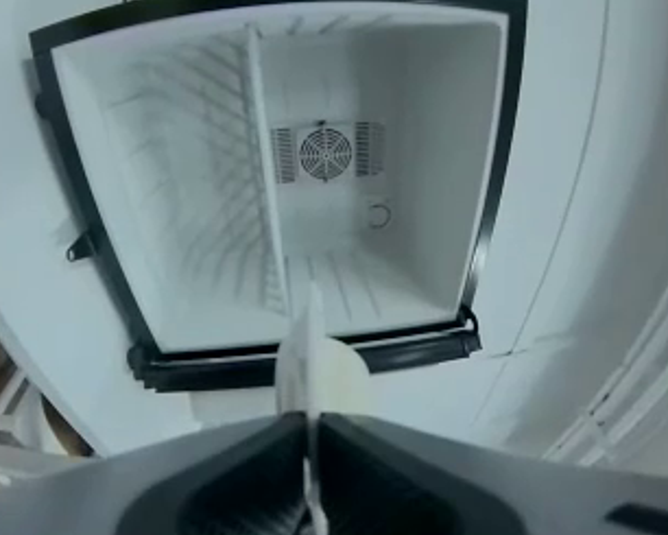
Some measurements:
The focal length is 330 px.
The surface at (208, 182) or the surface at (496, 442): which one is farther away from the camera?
The surface at (496, 442)

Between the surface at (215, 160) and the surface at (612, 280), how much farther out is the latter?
1089 mm

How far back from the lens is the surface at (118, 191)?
315 mm

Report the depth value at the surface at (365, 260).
562 mm

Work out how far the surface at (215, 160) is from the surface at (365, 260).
298 mm

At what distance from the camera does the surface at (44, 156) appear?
249 mm

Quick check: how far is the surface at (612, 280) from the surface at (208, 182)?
2088 mm

